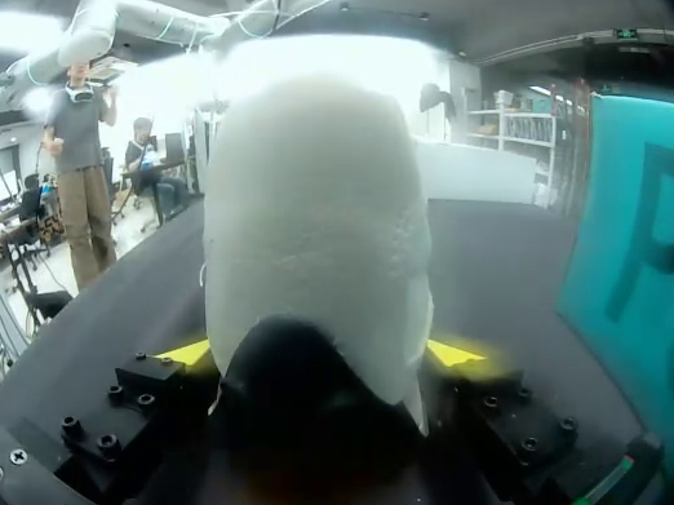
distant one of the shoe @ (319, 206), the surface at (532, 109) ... The surface at (532, 109).
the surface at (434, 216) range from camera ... 14.1 inches.
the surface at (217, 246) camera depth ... 2.6 inches.
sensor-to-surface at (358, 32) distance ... 133.5 inches.
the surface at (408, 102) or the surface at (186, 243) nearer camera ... The surface at (186, 243).
